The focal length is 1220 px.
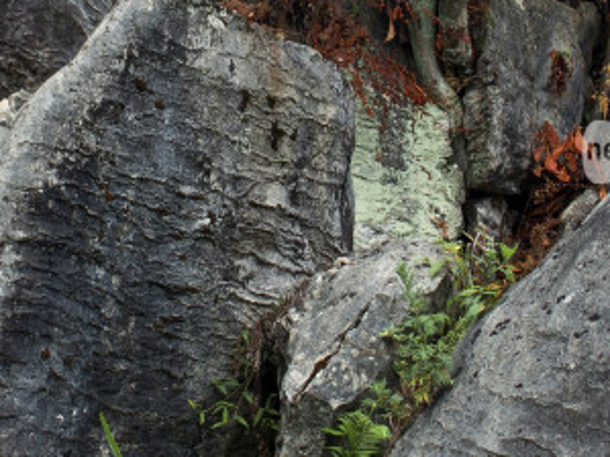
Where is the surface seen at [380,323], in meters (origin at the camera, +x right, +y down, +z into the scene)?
(0.30, 0.38, 4.99)

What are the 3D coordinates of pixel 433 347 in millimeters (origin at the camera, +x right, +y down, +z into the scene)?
(489, 456, 4765)

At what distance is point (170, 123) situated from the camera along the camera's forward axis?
17.2 feet

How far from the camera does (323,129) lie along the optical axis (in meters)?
5.68

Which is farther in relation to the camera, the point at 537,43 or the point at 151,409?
the point at 537,43

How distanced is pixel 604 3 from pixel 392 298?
525cm

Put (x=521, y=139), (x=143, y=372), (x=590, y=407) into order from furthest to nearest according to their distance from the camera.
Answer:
(x=521, y=139) → (x=143, y=372) → (x=590, y=407)

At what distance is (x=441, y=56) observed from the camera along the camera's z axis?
865 cm

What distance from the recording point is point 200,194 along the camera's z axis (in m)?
5.29

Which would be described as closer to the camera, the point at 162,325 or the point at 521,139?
the point at 162,325

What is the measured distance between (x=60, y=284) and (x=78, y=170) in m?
0.48

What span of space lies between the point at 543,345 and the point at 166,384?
5.26 ft

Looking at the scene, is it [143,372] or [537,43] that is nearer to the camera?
[143,372]

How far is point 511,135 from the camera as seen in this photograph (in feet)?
27.4

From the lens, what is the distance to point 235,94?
5441 millimetres

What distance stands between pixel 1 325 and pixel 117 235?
24.4 inches

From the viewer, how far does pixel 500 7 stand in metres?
8.81

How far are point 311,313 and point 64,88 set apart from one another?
1407mm

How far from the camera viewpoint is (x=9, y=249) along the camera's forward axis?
482 cm

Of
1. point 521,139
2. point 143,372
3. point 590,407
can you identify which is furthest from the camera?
point 521,139

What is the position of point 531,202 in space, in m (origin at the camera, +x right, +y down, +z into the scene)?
(1.55, -0.18, 8.50)

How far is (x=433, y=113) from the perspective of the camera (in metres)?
8.36

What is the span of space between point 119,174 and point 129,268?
1.30 feet
